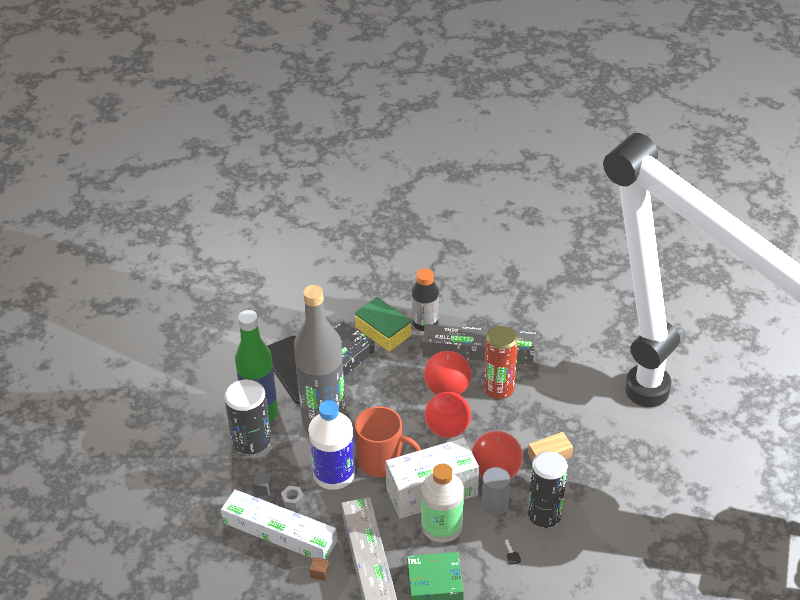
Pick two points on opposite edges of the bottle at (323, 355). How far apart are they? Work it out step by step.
True span ~ 7.3 cm
Opposite edges: (295, 359), (341, 354)
Span in pixels = sqrt((341 - 295)**2 + (359 - 354)**2) = 46 px
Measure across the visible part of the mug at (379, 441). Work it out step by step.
True span ~ 8.9 cm
Opposite edges: (360, 413), (390, 458)
Span in pixels = sqrt((390 - 360)**2 + (458 - 413)**2) = 54 px
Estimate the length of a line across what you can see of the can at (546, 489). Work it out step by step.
True span ~ 5.1 cm
Opposite edges: (530, 488), (564, 491)
Span in pixels = sqrt((564 - 530)**2 + (491 - 488)**2) = 34 px
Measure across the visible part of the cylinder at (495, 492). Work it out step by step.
True span ~ 8.0 cm
Opposite edges: (494, 515), (497, 467)
Span in pixels = sqrt((497 - 494)**2 + (515 - 467)**2) = 48 px
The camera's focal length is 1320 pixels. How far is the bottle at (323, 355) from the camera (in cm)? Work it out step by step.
Depth = focal length * true span / span in pixels = 1320 * 7.3 / 46 = 209.5 cm
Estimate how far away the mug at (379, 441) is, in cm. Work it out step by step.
Depth = focal length * true span / span in pixels = 1320 * 8.9 / 54 = 217.6 cm
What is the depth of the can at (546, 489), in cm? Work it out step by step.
Depth = focal length * true span / span in pixels = 1320 * 5.1 / 34 = 198.0 cm
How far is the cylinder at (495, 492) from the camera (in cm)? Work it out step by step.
Depth = focal length * true span / span in pixels = 1320 * 8.0 / 48 = 220.0 cm
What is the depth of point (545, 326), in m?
2.391
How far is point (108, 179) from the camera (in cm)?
270.5
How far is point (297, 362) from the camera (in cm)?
212.0
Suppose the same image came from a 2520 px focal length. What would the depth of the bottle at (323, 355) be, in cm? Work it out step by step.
Depth = focal length * true span / span in pixels = 2520 * 7.3 / 46 = 399.9 cm
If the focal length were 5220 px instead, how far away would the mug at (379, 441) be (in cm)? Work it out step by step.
Depth = focal length * true span / span in pixels = 5220 * 8.9 / 54 = 860.3 cm
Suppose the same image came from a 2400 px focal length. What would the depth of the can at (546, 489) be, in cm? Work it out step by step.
Depth = focal length * true span / span in pixels = 2400 * 5.1 / 34 = 360.0 cm
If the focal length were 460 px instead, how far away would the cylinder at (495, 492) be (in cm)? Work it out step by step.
Depth = focal length * true span / span in pixels = 460 * 8.0 / 48 = 76.7 cm
